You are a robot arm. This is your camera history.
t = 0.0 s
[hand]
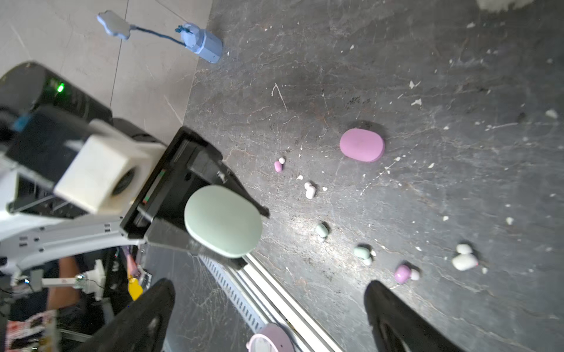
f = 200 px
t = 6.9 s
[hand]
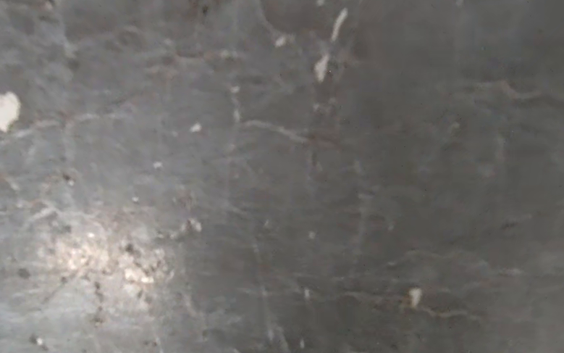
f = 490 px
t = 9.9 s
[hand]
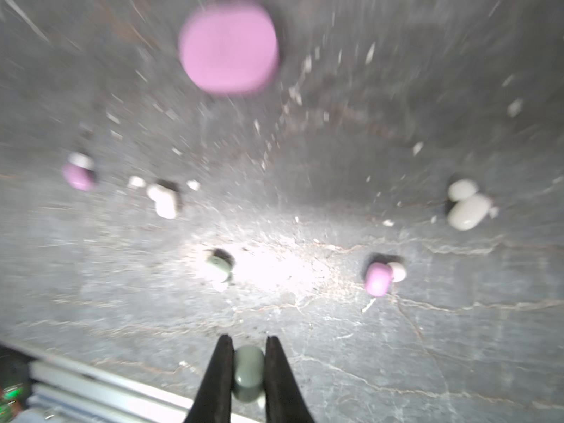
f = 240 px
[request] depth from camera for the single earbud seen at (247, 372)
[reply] 76 mm
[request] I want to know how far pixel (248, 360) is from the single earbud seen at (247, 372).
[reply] 4 mm
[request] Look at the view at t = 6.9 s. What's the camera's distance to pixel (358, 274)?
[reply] 94 mm
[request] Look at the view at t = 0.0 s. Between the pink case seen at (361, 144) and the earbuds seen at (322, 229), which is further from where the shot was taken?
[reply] The earbuds
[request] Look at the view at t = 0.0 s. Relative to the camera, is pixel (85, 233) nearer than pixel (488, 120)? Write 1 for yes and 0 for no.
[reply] 0
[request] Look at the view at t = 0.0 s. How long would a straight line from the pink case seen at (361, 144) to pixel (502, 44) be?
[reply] 168 mm
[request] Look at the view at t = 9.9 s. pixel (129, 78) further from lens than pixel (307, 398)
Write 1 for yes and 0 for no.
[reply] 0
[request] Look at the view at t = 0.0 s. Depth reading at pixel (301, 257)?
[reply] 359 mm
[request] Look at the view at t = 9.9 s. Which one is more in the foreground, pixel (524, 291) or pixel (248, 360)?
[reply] Pixel (248, 360)
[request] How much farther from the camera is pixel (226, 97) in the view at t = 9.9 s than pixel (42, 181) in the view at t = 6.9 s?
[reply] 76 mm
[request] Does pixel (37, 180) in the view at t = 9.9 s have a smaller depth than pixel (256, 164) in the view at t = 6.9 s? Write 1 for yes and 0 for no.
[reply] 0
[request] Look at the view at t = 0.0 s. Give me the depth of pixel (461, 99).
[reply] 235 mm
